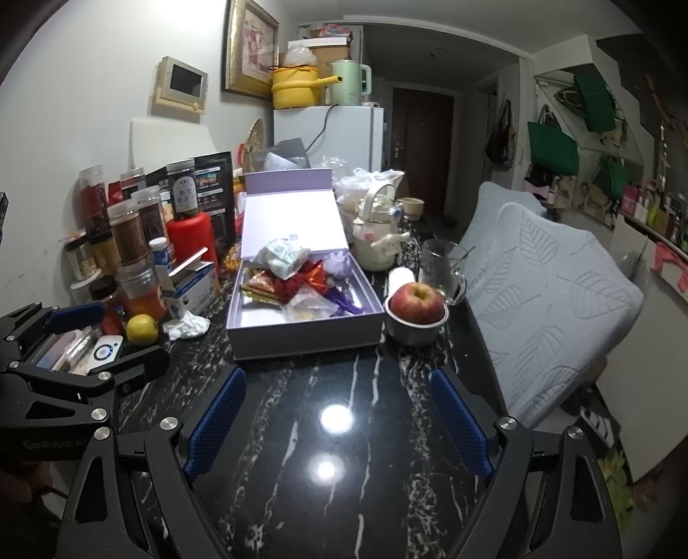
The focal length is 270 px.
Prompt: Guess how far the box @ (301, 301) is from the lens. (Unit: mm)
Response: ~409 millimeters

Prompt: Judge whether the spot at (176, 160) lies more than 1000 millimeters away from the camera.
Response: nope

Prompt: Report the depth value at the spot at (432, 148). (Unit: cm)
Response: ~331 centimeters

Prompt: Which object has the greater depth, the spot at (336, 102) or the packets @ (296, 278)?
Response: the spot at (336, 102)

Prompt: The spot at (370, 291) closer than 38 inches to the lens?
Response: yep

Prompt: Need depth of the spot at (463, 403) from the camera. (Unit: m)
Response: ~0.09 meters

